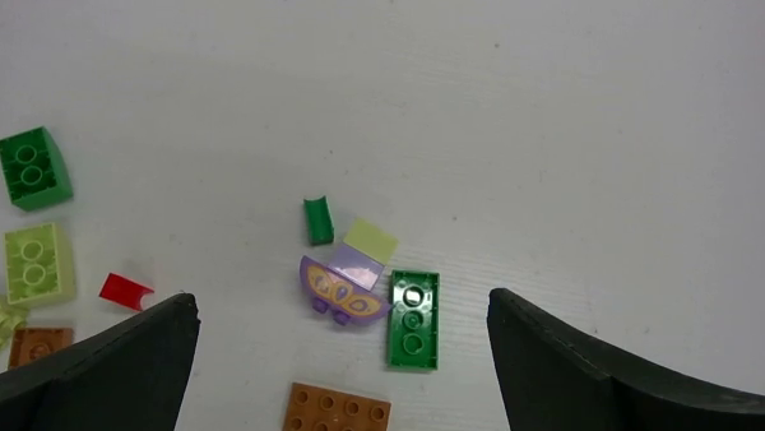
1. If the orange-brown brick @ (321, 415) were nudged slightly to the right in the image, would the gap between it and the larger green lego @ (38, 182) in the photo shrink?
no
2. To approach the larger green lego @ (38, 182), should a gripper at the image's centre head right or left in the picture?
left
3. If the items were listed from top to bottom as they appear in the image, would the orange-brown brick @ (321, 415) come after the small green lego @ (415, 290)?
yes
